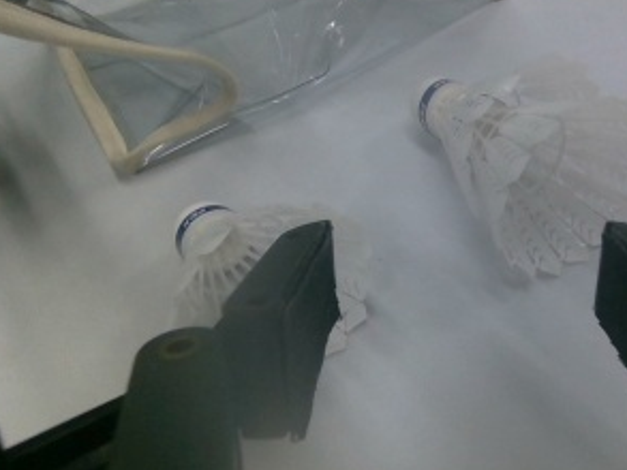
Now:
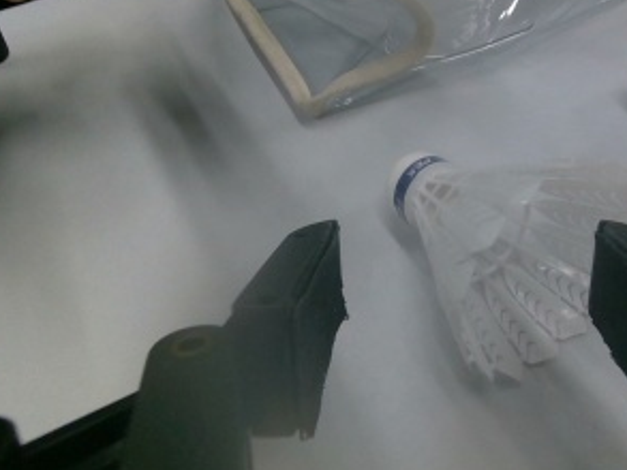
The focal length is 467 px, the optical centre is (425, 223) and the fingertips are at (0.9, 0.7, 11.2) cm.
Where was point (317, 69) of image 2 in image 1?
[140, 123]
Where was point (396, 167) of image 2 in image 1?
[178, 219]
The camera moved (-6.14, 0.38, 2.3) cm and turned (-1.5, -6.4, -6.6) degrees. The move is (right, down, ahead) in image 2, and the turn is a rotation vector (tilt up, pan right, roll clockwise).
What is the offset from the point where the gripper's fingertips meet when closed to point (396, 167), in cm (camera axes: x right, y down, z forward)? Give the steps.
Same point in image 1: (178, 219)
Lens distortion: small
Corrected for the turn = (178, 219) rotated by (1.5, 6.4, 6.6) degrees = (244, 183)
Disparity in x = 244 - 396 = -152 px
Pixels from centre = 244 - 425 = -181 px
Depth = (focal length × move right - pixels from centre × move ahead) / disparity = (467 × (-6.14) - (-181) × 2.3) / (-152) = (-2867.38 - (-416.3)) / (-152) = -2451.08 / (-152) = 16.1 cm
Right of the camera = (x - centre x) × depth / focal length = (396 - 425) × 16.1 / 467 = -1.0 cm
Down from the camera = (y - centre y) × depth / focal length = (167 - 223) × 16.1 / 467 = -1.9 cm
From the fingertips = (right, down, depth) - fingertips = (-1.0, -1.9, 16.1) - (0.9, 0.7, 11.2) = (-1.9, -2.6, 4.9) cm
Between the fingers? no
